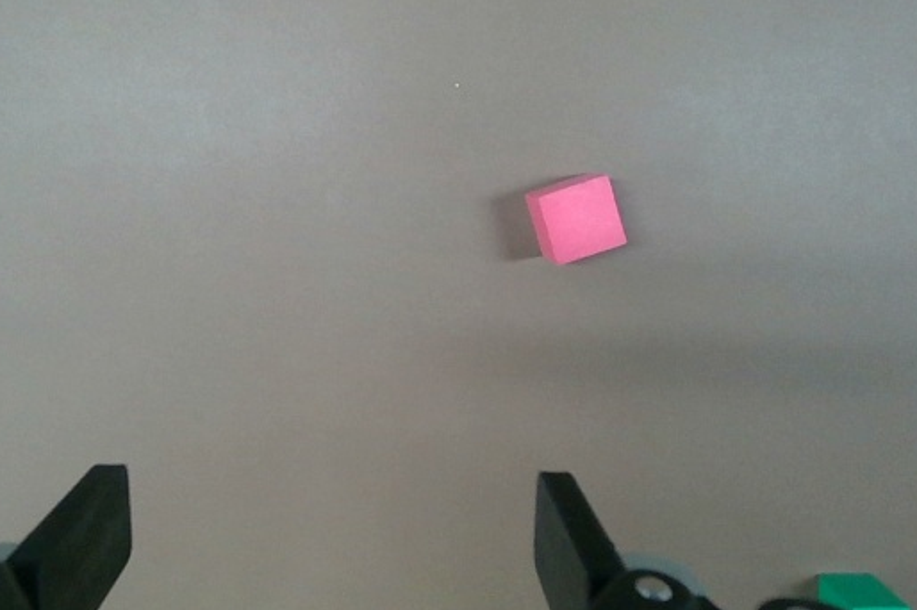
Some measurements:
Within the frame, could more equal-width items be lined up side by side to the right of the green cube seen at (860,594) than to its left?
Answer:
No.
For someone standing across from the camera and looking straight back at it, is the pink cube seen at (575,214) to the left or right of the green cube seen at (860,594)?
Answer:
Right.
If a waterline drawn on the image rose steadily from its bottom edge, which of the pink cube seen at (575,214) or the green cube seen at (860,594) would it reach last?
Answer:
The pink cube.
